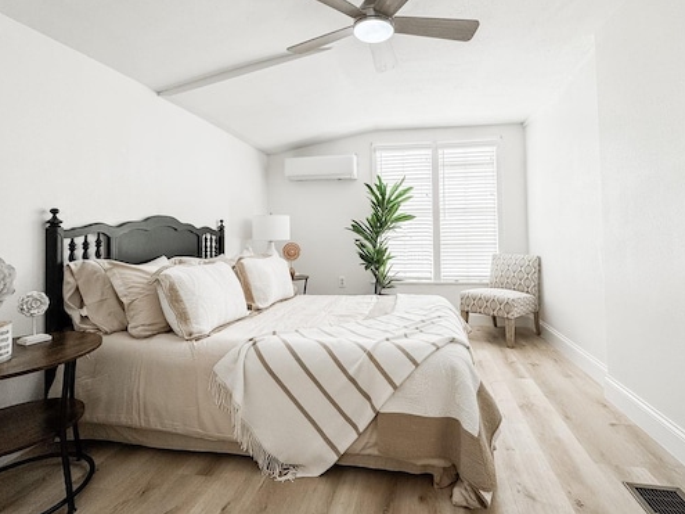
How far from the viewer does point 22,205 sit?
2.19 meters

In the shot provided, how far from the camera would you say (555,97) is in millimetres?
3708

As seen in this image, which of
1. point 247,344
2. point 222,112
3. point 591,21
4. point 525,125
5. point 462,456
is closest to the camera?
point 462,456

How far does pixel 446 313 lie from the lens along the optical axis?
102 inches

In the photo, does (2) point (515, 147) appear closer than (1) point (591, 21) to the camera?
No

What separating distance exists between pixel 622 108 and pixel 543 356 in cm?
229

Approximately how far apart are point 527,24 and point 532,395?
8.35 feet

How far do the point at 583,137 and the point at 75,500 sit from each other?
397 cm

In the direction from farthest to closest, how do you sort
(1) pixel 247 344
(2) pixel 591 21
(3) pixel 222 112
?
(3) pixel 222 112 > (2) pixel 591 21 > (1) pixel 247 344

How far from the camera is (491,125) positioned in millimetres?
4789

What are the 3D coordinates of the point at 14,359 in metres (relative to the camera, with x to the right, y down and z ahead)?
(-1.37, 0.42, 1.77)

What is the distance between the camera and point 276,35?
2478mm

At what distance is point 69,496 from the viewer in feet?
5.88

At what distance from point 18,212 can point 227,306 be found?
3.89ft

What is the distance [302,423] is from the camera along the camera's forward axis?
1.96m

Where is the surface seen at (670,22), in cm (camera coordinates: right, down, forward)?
(166, -118, 185)

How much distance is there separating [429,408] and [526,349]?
8.28ft

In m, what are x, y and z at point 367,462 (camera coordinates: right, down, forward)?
(0.12, 0.97, 1.98)

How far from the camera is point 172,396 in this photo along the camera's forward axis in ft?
6.96

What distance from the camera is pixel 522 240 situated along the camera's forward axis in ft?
15.8

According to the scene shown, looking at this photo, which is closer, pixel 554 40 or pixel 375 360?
pixel 375 360

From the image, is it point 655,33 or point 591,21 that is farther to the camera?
point 591,21

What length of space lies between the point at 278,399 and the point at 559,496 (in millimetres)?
1310
